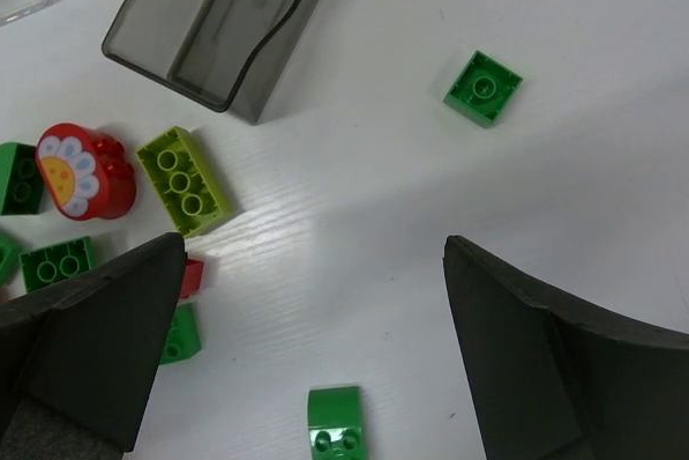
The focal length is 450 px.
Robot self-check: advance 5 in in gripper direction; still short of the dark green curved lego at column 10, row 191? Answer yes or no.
No
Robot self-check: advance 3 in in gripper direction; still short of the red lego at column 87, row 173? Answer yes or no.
Yes
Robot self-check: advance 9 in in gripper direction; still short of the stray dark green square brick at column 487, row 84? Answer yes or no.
No
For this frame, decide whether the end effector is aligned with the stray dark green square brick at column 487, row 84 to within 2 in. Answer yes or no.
No
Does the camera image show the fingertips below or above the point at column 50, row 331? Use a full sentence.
The fingertips appear above the point at column 50, row 331 in the camera image.
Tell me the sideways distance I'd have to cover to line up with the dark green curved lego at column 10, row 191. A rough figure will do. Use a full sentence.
The sideways correction needed to align the end effector with the dark green curved lego at column 10, row 191 is 20 cm left.
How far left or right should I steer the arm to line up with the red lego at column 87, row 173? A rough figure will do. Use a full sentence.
Measured sideways from the fingers, the position of the red lego at column 87, row 173 is 14 cm left.
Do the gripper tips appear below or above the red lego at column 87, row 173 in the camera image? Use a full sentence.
In the camera image, the gripper tips are below the red lego at column 87, row 173.
